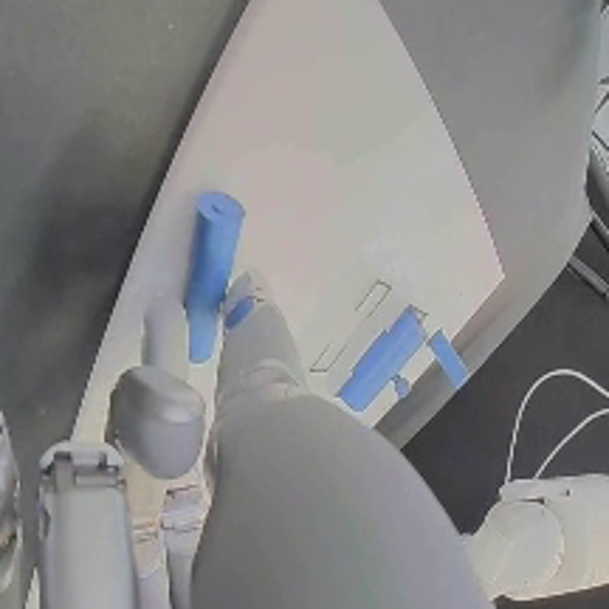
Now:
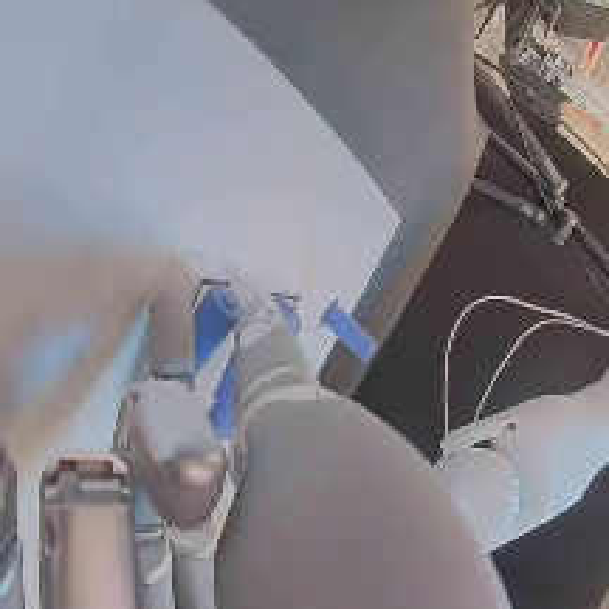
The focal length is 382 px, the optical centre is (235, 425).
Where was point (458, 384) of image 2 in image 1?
[525, 441]
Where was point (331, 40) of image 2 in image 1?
[490, 128]
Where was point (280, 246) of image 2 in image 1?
[420, 269]
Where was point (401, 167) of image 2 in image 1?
[515, 231]
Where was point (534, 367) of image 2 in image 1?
[597, 448]
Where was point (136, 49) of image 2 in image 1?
[389, 112]
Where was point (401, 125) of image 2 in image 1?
[522, 198]
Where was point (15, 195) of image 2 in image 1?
[304, 176]
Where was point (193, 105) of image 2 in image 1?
[405, 156]
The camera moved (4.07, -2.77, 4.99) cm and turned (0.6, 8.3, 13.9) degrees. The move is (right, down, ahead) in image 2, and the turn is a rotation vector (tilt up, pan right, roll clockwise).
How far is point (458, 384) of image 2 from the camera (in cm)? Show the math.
Match in image 1: (525, 441)
Lens distortion: too large to triangulate
Estimated depth ~ 69.8 cm
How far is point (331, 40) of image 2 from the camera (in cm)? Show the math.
Match in image 1: (490, 128)
Lens distortion: too large to triangulate
Estimated depth ~ 12.5 cm
